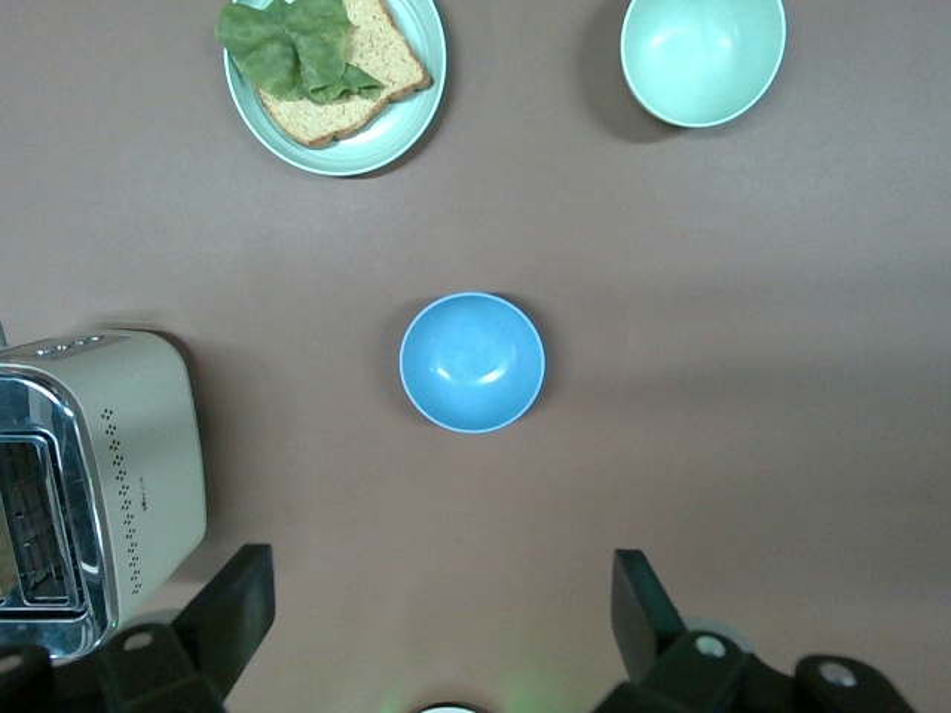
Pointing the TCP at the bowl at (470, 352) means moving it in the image up.
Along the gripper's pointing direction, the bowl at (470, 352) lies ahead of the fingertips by 42.7 centimetres.
